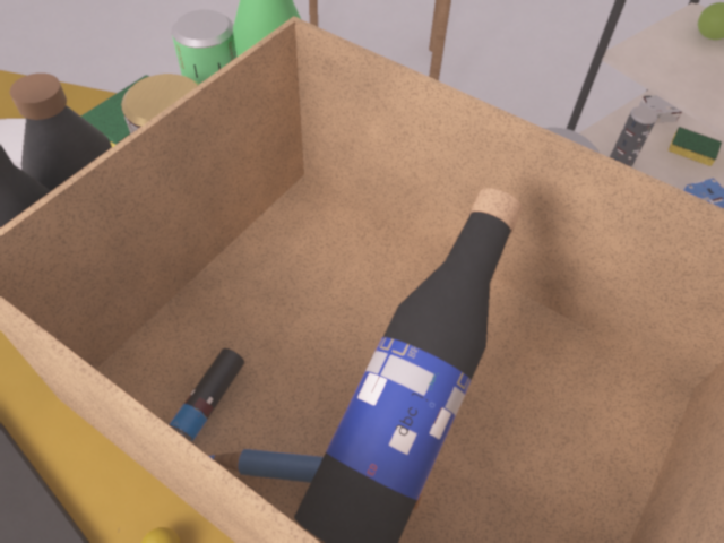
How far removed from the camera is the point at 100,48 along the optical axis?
76.78 inches

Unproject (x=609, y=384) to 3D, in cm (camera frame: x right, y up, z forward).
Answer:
(19.5, -8.9, 49.8)

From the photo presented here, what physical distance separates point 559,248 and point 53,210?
0.353 meters

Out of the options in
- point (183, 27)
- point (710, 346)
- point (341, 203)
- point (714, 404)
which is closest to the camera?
point (714, 404)

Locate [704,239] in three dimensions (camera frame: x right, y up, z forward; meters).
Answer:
(0.218, 0.021, 0.402)

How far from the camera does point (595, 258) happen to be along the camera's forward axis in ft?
1.536

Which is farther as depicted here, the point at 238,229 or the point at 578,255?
the point at 238,229

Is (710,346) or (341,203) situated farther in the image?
(341,203)

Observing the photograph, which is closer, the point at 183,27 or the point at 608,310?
the point at 608,310

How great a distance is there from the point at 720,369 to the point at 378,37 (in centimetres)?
178.5

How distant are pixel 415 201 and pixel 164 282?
221mm

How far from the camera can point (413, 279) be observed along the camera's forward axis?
0.551 meters

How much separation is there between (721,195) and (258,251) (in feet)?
3.674

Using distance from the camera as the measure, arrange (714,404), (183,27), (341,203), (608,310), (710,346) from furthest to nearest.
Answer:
(341,203)
(183,27)
(608,310)
(710,346)
(714,404)

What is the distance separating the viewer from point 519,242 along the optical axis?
1.657 ft

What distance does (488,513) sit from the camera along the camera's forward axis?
0.437m

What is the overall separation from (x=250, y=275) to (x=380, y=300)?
11.5cm

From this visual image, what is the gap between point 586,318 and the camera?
1.702ft

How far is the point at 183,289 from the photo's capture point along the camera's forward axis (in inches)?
21.19

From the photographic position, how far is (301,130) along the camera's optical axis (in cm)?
57.6

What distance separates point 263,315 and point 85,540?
0.205 m

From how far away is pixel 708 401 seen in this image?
1.438 feet

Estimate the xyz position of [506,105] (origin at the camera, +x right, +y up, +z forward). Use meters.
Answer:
(0.423, 0.486, 1.850)
